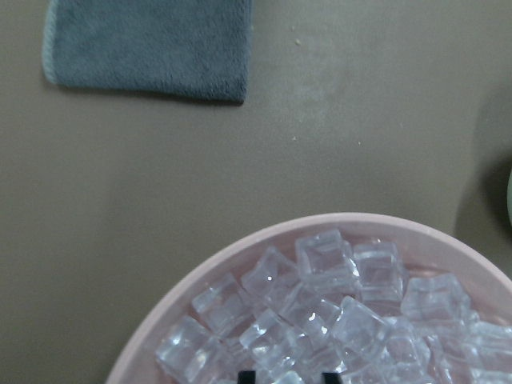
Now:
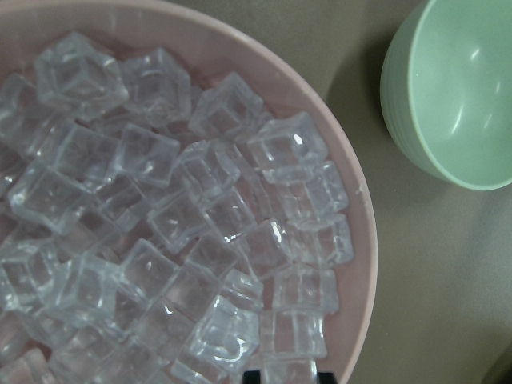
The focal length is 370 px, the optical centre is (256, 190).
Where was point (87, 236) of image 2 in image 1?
out of view
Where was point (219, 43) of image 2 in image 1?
[364, 228]
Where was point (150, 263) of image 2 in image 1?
out of view
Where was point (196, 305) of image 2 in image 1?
out of view
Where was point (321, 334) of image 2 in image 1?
out of view
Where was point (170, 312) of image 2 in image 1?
out of view
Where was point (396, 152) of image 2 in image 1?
out of view
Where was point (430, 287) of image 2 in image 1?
out of view
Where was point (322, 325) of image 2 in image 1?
out of view
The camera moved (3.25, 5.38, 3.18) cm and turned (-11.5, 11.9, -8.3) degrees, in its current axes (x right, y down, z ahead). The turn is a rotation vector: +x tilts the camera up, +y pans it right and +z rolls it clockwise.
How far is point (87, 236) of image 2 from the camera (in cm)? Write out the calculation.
In image 1: out of view, so can't triangulate
Estimated depth ≈ 18.6 cm
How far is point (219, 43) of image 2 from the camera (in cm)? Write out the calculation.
In image 1: (364, 228)
Lens distortion: small
Corrected for the turn = (364, 228) rotated by (11.5, -11.9, 8.3) degrees = (283, 163)
Parallax in y = 163 - 43 = 120 px
Pixels from centre = 163 - 190 = -27 px
Depth = (focal length * move down - pixels from centre * move ahead) / parallax = (370 * 5.38 - (-27) * 3.18) / 120 = (1990.6 - (-85.86)) / 120 = 2076.46 / 120 = 17.3 cm
